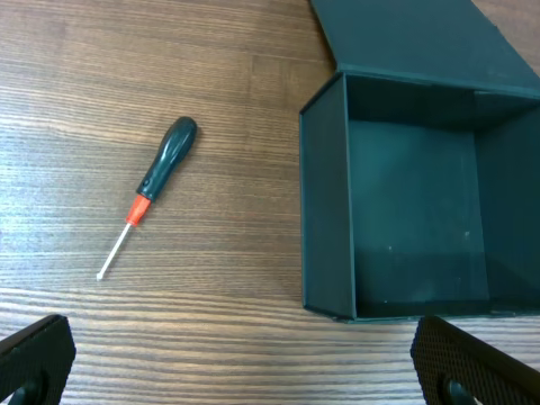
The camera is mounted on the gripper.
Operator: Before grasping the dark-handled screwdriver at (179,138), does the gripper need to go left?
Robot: yes
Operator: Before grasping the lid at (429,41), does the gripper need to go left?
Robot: no
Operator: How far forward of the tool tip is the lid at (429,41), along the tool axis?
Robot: 0.276 m ahead.
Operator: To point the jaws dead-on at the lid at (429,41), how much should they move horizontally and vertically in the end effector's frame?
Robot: Move the gripper 0.161 m right and 0.060 m up.
